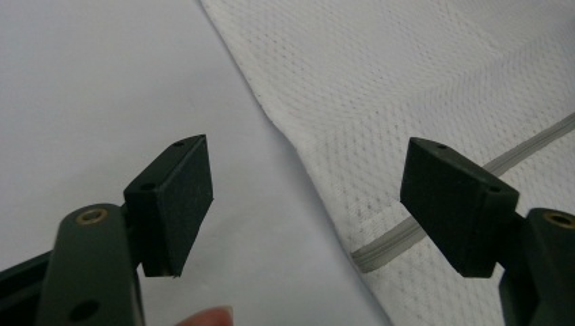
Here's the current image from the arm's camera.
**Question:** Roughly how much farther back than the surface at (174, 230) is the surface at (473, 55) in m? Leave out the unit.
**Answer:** 0.167

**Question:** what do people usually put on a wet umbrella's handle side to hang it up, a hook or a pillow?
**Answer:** a hook

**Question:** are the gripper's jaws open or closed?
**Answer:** open

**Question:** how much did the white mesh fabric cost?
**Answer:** can't tell from the photo

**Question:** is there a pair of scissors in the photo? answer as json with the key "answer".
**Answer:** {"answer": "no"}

